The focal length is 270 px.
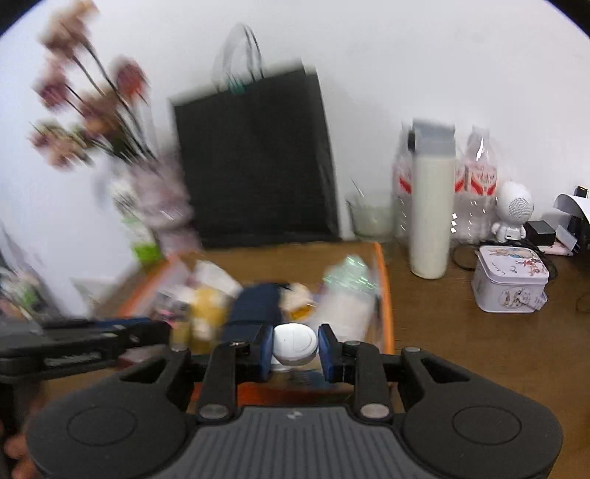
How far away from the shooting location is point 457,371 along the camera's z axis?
0.07m

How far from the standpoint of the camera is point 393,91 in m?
0.37

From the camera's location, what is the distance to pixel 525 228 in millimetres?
396

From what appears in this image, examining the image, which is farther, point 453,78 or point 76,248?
point 76,248

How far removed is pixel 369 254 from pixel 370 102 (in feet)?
0.86

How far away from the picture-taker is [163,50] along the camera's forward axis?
15.18 inches

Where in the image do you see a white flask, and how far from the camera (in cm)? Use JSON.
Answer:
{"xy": [430, 210], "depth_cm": 33.0}

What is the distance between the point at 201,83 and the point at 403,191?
1.396 feet

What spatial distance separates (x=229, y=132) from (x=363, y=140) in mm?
225

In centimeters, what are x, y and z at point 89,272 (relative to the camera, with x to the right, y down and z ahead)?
(-85.9, 3.0, 89.5)

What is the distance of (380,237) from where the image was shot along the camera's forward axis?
41.2cm

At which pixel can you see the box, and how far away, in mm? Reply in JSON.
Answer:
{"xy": [385, 295], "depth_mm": 273}

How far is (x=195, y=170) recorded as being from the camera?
42.5 cm

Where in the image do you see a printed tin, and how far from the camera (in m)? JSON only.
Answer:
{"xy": [511, 282], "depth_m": 0.268}

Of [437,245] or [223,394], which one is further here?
[437,245]

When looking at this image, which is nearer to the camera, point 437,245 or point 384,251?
point 437,245

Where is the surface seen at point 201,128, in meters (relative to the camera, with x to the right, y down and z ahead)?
(-0.154, -0.222, 0.385)

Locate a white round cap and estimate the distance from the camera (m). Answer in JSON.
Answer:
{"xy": [295, 341], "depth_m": 0.123}

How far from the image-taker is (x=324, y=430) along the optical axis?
0.164ft

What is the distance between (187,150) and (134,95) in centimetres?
15.1

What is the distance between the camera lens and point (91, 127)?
1.004 feet
